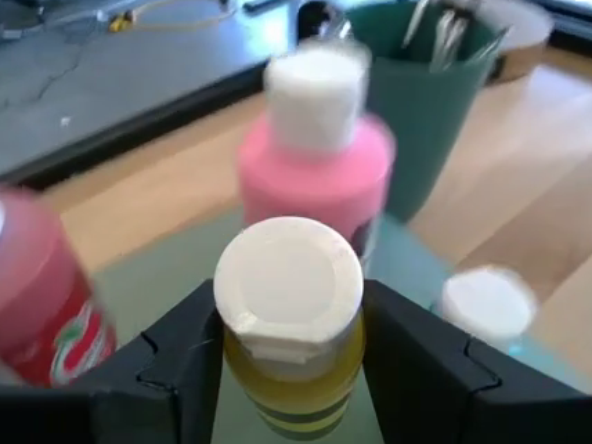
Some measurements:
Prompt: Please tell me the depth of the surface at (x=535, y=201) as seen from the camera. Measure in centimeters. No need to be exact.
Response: 33 centimeters

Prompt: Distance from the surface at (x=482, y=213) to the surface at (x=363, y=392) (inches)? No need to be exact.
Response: 6 inches

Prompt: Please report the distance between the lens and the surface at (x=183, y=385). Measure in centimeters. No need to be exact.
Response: 6 centimeters

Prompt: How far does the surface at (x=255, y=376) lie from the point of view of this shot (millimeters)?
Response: 92 millimeters

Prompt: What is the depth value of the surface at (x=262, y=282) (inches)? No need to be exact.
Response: 3 inches

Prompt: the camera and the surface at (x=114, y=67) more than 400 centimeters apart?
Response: no

